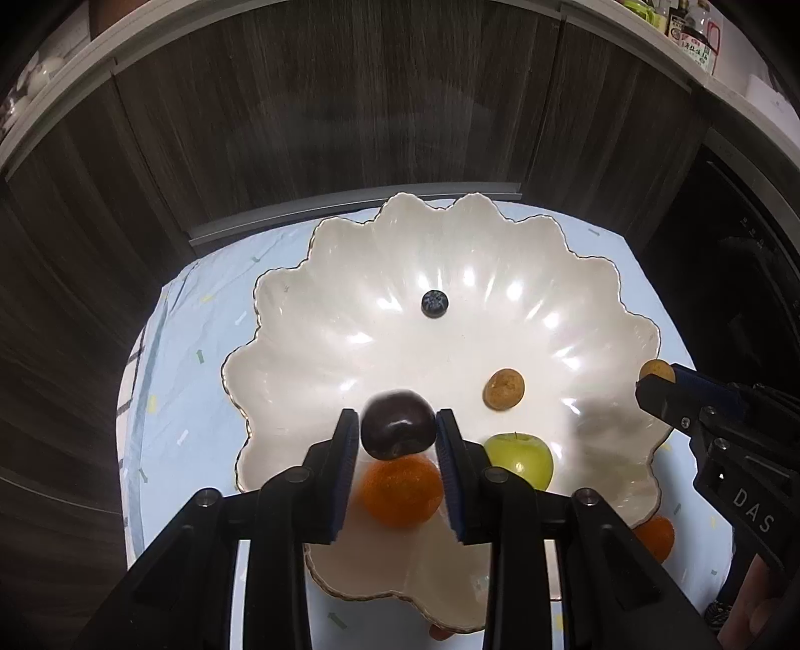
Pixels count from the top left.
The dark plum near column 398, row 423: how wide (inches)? 1.1in
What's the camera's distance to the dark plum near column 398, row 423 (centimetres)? 10.6cm
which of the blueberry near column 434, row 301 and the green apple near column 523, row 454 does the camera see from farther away the blueberry
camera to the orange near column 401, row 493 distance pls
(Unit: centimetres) 14.7cm
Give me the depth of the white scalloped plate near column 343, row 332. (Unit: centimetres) 22.7cm
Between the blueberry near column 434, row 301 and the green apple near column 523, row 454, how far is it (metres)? 0.134m
